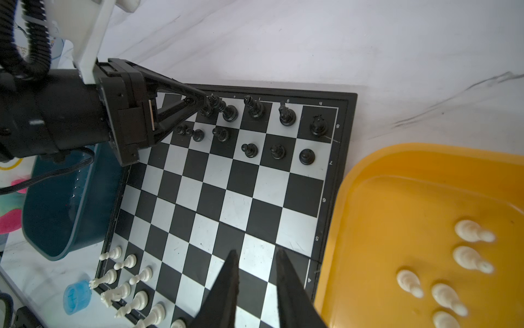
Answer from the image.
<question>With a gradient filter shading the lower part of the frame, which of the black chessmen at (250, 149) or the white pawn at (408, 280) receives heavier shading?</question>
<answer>the white pawn</answer>
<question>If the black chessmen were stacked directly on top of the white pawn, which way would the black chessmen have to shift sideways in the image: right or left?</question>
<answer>right</answer>
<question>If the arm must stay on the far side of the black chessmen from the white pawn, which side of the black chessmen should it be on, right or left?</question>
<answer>left</answer>
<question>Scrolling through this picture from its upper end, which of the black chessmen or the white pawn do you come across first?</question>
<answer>the black chessmen</answer>
